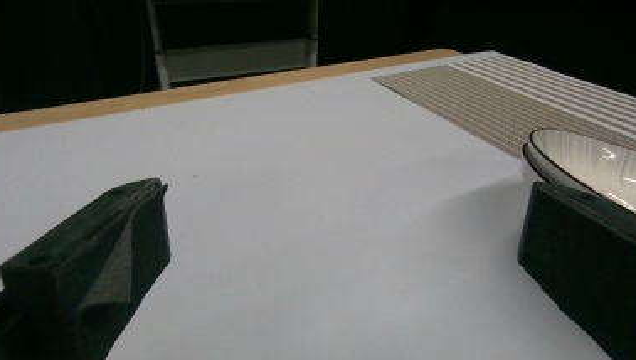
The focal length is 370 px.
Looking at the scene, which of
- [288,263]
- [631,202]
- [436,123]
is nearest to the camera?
[288,263]

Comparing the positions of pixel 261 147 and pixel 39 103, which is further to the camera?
pixel 39 103

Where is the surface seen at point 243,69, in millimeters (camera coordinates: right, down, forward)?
(-363, -534, 1753)

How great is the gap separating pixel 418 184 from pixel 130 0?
5.149 ft

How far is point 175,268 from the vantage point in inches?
8.71

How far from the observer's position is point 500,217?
0.921ft

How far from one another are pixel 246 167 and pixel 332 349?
178 mm

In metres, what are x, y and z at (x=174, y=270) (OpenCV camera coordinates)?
(-0.087, 0.055, 0.219)

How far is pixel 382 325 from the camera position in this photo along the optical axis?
0.199 metres

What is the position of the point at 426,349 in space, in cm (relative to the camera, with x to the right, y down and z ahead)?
(5.6, 8.7, 18.9)

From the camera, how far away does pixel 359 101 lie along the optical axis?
445 millimetres

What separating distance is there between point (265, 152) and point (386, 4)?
57.36 inches

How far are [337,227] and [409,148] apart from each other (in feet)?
0.455

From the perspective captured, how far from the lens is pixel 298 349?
0.604 feet

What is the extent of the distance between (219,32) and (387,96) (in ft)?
4.584

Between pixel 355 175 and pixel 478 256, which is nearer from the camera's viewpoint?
pixel 478 256

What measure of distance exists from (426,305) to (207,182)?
188 mm

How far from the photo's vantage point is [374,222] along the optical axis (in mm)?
267

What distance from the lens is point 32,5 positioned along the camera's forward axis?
125.5cm

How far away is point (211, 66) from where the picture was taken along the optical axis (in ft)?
5.494

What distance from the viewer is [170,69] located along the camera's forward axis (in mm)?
1592

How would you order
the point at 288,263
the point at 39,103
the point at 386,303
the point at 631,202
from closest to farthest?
the point at 386,303 < the point at 288,263 < the point at 631,202 < the point at 39,103

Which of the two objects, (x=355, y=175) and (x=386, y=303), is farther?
(x=355, y=175)
